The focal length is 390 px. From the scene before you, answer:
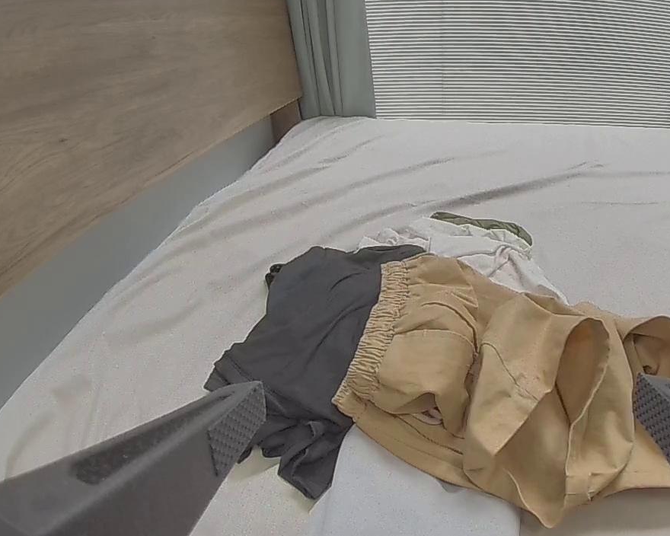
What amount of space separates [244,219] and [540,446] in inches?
24.72

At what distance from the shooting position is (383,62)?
1.368m

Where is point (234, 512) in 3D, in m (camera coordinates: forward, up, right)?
(0.331, -0.212, -0.094)

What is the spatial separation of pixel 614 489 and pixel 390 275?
1.015ft

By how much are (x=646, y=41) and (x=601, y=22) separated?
8.54 inches

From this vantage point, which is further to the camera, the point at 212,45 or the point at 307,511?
the point at 212,45

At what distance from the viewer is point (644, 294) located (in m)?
0.451

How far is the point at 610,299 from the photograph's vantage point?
1.513 feet

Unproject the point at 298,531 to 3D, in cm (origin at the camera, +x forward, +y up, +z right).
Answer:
(30.9, -21.6, -3.9)

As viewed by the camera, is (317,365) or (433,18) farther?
(433,18)

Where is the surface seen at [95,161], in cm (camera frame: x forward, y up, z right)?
(60.0, 15.3, -39.3)

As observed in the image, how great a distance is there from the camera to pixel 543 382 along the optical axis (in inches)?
12.01

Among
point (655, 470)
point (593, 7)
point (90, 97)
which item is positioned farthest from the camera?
point (593, 7)

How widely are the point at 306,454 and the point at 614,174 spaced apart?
87.6cm

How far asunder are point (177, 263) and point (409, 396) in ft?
1.577

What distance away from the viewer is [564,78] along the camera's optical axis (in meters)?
1.213

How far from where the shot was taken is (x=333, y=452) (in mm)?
347

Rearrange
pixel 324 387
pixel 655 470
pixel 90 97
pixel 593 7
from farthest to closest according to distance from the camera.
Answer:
1. pixel 593 7
2. pixel 90 97
3. pixel 324 387
4. pixel 655 470

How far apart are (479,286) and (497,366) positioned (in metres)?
0.118

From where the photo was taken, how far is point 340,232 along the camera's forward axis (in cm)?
68.9

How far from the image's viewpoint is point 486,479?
0.298m

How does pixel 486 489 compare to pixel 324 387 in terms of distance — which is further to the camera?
pixel 324 387

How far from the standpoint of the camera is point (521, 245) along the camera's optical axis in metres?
0.547
